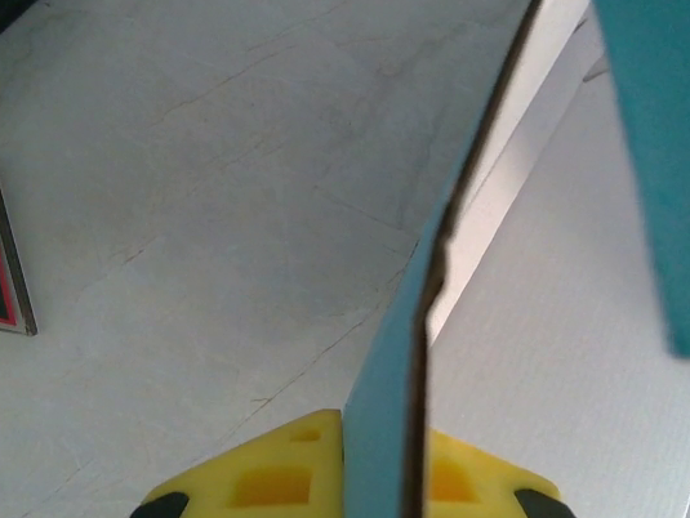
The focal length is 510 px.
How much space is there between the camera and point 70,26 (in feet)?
0.67

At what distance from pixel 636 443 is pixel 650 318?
0.06 metres

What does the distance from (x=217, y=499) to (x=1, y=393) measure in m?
0.17

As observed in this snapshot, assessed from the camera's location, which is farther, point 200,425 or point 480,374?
point 480,374

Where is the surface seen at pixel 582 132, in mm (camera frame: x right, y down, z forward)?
(120, -65, 254)

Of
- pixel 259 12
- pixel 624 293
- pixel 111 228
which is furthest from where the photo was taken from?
pixel 624 293

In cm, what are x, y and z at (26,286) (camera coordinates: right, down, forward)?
(-12.3, 1.1, 19.4)

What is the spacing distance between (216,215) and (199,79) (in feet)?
0.20

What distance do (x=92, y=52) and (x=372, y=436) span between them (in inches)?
7.96

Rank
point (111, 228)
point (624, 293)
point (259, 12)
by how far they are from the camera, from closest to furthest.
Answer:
point (111, 228)
point (259, 12)
point (624, 293)

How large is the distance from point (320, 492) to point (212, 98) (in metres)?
0.19

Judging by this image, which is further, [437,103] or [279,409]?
[437,103]

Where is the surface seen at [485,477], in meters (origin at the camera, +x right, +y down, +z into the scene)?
(0.018, 0.029, 0.067)

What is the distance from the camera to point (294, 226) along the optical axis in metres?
0.22

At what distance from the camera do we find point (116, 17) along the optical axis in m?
0.21

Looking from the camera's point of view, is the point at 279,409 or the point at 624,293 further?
the point at 624,293

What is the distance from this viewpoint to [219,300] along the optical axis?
209 mm

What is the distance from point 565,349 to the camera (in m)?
0.24

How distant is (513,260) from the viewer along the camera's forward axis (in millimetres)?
239

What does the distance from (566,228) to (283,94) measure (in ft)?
0.49

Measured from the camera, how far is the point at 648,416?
24.8 centimetres

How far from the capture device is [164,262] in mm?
205

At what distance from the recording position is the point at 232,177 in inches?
8.44
